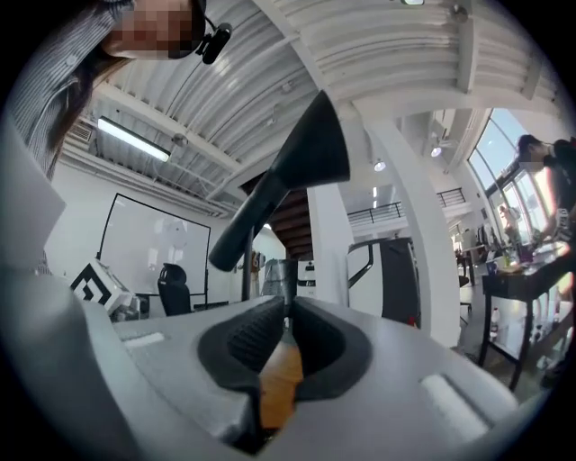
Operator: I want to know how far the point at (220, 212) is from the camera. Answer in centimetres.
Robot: About 311.7cm
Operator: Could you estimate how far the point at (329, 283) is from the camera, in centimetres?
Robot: About 126.0cm
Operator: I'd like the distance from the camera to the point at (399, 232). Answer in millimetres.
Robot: About 5281mm
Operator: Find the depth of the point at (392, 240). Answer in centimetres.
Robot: About 108.1cm
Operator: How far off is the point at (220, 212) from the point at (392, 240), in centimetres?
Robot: About 338.6cm
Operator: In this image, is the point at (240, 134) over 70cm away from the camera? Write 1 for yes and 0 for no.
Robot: 1
